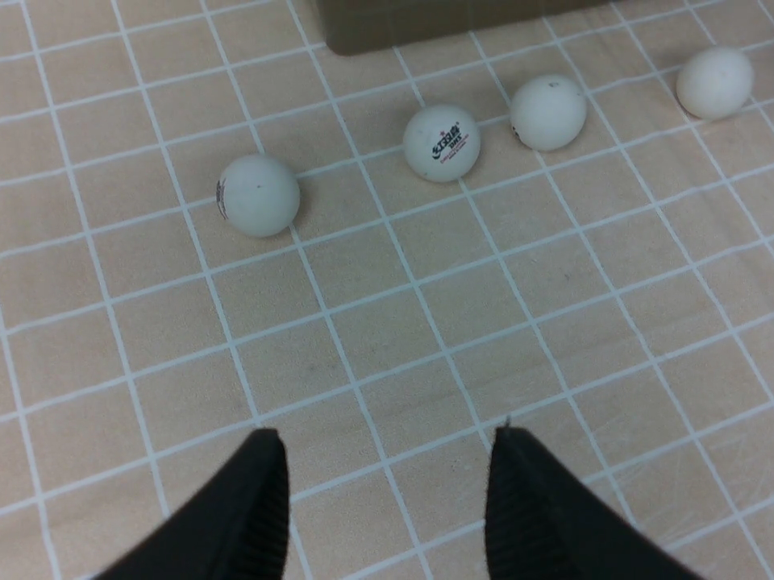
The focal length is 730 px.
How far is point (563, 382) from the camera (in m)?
0.35
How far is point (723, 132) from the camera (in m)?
0.42
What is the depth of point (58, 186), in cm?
37.1
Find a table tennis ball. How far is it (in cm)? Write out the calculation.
Location: (260, 190)
Edge pixels: (220, 176), (295, 214)
Size in the image = √((295 - 220)² + (214 - 176)²) = 84 px
Real size ≈ 3.9 cm
Distance = focal length × real size / size in the image = 730 × 3.9 / 84 = 33.9 cm
